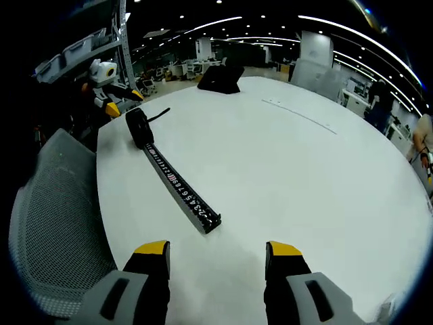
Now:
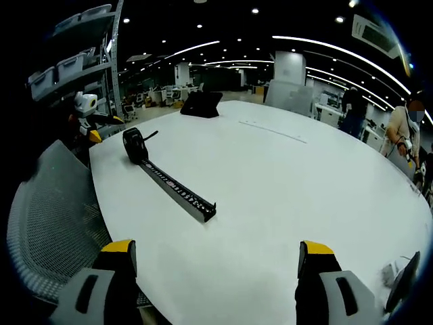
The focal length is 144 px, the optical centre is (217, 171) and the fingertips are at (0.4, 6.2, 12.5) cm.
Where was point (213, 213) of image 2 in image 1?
[216, 224]
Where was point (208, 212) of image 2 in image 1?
[210, 223]
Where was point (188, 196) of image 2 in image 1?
[190, 197]
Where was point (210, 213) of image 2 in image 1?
[213, 224]
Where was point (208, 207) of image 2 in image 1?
[212, 216]
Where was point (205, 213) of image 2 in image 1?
[207, 224]
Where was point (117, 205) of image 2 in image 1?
[116, 199]
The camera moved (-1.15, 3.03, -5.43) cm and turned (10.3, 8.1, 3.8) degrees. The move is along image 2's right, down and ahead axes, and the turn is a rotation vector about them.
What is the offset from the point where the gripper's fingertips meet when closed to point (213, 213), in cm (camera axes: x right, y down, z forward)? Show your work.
Same point in image 1: (216, 224)
Lens distortion: small
With the camera's turn undone = (216, 224) rotated by (-10.3, -8.1, -3.8) degrees = (199, 257)
Shift in y = 257 − 213 = 44 px
Pixels from centre = 257 − 171 = 86 px
Depth = (focal length × move down − pixels from centre × move ahead) / shift = (144 × 3.03 − 86 × (-5.43)) / 44 = (436.32 − (-466.98)) / 44 = 903.3 / 44 = 20.5 cm
Right of the camera ≈ -0.7 cm
Down from the camera ≈ 6.2 cm
From the fingertips = (right, down, depth) − fingertips = (-0.7, 6.2, 20.5) − (0.4, 6.2, 12.5) = (-1.1, 0.0, 8.0) cm
Would the fingertips close on that exact spot? no
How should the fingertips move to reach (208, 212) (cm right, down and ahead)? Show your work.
Same point in image 1: (210, 223)
Lens distortion: small
With the camera's turn undone = (210, 223) rotated by (-10.3, -8.1, -3.8) degrees = (193, 257)
Shift in y = 257 − 212 = 45 px
Pixels from centre = 257 − 171 = 86 px
Depth = (focal length × move down − pixels from centre × move ahead) / shift = (144 × 3.03 − 86 × (-5.43)) / 45 = (436.32 − (-466.98)) / 45 = 903.3 / 45 = 20.1 cm
Right of the camera ≈ -1.4 cm
Down from the camera ≈ 6.0 cm
From the fingertips = (right, down, depth) − fingertips = (-1.4, 6.0, 20.1) − (0.4, 6.2, 12.5) = (-1.8, -0.2, 7.6) cm
Would the fingertips close on that exact spot? no
